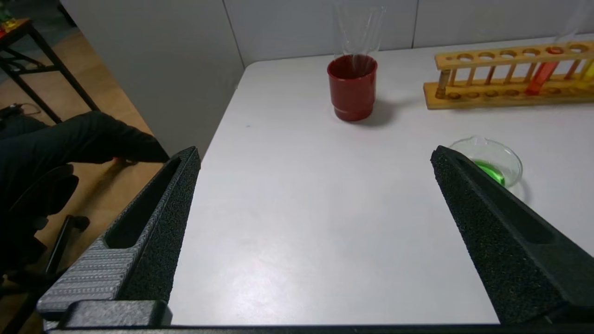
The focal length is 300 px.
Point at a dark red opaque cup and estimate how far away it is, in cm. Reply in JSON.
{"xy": [351, 68], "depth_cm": 52.4}
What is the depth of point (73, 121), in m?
1.04
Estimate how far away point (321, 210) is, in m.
0.42
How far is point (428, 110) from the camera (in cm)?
50.9
